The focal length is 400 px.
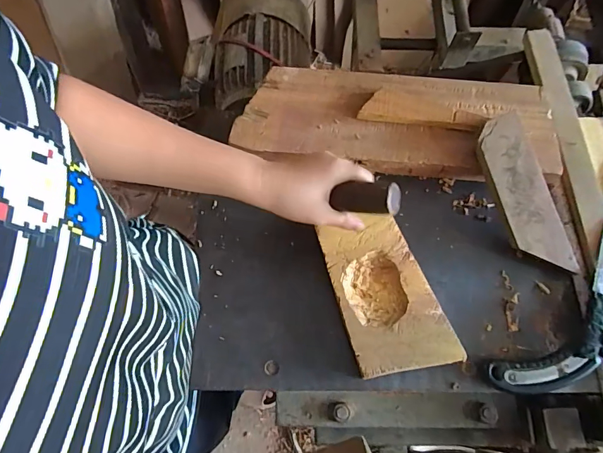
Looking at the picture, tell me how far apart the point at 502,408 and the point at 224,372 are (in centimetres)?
36.1

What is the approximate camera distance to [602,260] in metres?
0.502

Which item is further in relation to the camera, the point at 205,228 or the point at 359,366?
the point at 205,228

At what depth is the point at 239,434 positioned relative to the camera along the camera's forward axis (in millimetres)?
1192

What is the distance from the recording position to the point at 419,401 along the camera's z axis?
0.538 meters

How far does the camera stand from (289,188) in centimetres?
40.2

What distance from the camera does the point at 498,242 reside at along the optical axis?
538 millimetres

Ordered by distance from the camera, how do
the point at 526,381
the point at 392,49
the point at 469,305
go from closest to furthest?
the point at 526,381
the point at 469,305
the point at 392,49

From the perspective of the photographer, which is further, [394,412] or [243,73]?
[243,73]

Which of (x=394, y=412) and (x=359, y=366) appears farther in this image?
(x=394, y=412)

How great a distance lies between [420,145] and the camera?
54.1 centimetres

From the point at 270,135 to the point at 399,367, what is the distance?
1.114ft

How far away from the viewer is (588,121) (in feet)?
1.944

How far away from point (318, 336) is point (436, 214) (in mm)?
234

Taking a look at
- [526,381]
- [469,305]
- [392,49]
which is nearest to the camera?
[526,381]

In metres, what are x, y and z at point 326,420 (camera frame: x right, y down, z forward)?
(0.033, 0.255, 0.525)

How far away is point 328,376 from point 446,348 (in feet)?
0.473

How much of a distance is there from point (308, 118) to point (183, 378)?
1.196 feet

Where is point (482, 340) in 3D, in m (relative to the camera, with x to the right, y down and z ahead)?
(0.226, 0.142, 0.500)

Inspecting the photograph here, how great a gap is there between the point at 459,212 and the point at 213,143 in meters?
0.351

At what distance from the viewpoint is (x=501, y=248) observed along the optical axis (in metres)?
0.535

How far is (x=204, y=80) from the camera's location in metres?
0.915

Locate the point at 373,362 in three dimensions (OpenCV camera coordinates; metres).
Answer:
(0.086, 0.161, 0.473)
